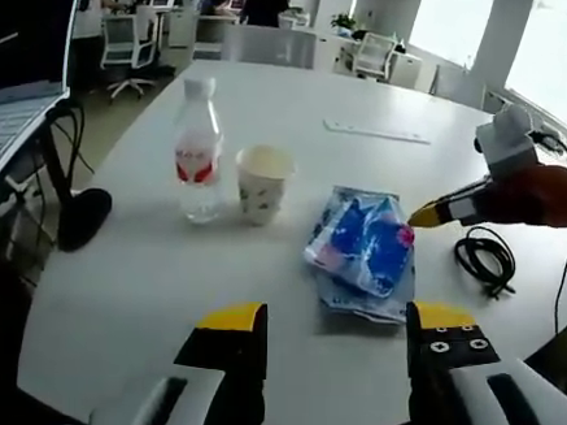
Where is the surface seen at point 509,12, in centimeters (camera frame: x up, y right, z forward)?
(224.5, 242.4, 164.4)

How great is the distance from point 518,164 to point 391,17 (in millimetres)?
5761

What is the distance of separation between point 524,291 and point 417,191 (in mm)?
267

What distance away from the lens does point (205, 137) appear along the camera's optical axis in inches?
10.53

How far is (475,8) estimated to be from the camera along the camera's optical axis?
2.191 metres

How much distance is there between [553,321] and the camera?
0.770 feet

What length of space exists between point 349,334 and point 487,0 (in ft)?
13.377

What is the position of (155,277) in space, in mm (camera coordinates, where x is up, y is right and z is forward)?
(-72, -142, 272)

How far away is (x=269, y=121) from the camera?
0.587 m

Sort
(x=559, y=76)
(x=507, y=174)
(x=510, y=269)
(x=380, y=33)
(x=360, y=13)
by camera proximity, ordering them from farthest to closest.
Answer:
(x=360, y=13) > (x=380, y=33) > (x=559, y=76) > (x=510, y=269) > (x=507, y=174)

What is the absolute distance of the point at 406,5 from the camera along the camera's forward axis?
11.863ft

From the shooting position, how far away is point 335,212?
1.171 feet

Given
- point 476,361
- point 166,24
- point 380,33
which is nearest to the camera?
point 476,361

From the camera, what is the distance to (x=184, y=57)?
3630 mm

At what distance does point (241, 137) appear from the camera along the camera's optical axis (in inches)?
20.43

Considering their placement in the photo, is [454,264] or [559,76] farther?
[559,76]

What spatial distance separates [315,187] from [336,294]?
0.202 m

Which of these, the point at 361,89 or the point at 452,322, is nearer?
the point at 452,322

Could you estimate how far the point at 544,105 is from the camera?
1.599 metres

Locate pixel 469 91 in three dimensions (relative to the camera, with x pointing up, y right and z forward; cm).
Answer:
(78.0, 118.2, 135.4)

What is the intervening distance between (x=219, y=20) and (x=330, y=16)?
412.1 cm

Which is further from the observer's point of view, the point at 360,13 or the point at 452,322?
the point at 360,13

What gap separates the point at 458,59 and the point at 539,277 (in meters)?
3.778
